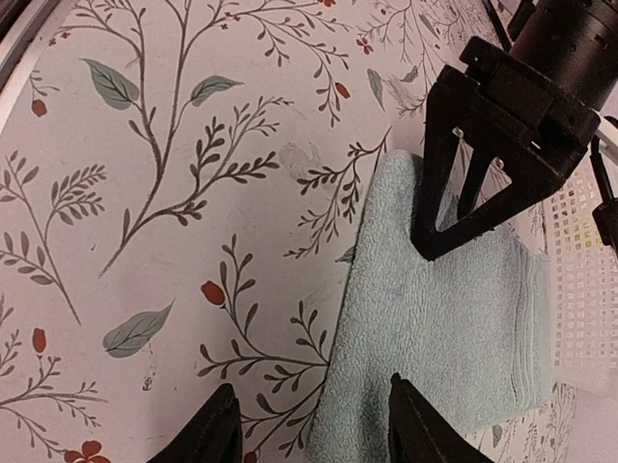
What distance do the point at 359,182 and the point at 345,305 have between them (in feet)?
0.213

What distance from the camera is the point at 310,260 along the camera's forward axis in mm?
148

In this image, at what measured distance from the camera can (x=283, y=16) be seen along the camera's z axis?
167 millimetres

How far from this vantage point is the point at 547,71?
4.16 inches

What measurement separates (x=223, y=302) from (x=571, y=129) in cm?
15.0

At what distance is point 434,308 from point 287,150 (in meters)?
0.115

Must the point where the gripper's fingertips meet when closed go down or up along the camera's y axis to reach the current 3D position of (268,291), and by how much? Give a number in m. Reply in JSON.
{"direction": "up", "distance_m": 0.026}

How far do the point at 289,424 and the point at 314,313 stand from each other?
0.053m

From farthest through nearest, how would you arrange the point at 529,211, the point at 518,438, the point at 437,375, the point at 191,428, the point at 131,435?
the point at 529,211 → the point at 518,438 → the point at 437,375 → the point at 131,435 → the point at 191,428

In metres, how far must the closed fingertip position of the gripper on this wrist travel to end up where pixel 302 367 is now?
0.044

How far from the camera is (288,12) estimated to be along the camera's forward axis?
6.69 inches

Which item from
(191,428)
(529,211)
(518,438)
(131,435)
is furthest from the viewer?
(529,211)

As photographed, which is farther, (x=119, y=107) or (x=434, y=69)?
(x=434, y=69)

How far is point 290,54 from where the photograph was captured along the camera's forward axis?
0.164m

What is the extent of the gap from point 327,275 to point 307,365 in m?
0.042

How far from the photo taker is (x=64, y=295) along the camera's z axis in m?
0.091

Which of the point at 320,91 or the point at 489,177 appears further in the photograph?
the point at 489,177

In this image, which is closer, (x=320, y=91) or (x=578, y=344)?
(x=320, y=91)

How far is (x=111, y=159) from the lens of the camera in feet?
0.354

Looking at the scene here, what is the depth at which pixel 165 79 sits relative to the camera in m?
0.124

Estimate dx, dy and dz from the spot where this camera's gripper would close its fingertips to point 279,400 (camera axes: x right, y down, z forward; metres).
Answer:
(-0.015, 0.021, 0.034)

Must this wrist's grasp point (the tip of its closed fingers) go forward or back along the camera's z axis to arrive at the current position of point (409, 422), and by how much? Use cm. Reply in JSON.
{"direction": "back", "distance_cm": 2.1}

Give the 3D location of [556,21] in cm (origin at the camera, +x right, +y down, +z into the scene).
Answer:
(11.1, -9.4, 9.9)

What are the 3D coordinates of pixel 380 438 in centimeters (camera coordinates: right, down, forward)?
(3.4, 10.2, 13.6)

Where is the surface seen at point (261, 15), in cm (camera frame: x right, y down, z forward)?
(-2.8, -12.1, 15.8)

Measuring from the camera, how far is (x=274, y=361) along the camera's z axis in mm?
130

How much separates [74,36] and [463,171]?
0.264 meters
